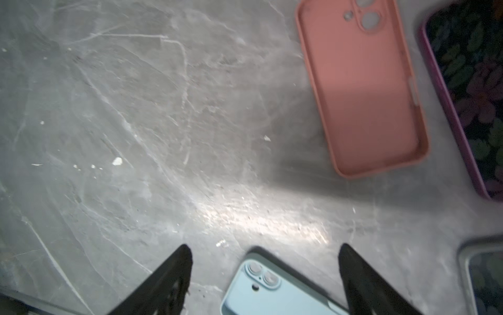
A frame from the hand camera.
Which half of the photo, left or right, would you crop off to get rid of the part of the empty case seen at (x=362, y=89)? -> Right.
If the camera were level and pointing due north, would the cased phone seen at (x=463, y=95) be toward the west or east? -> East.
After a vertical cut through the gripper's center, which piece, left or right, should I keep to get rid of the cased phone seen at (x=463, y=95)? -> Left.
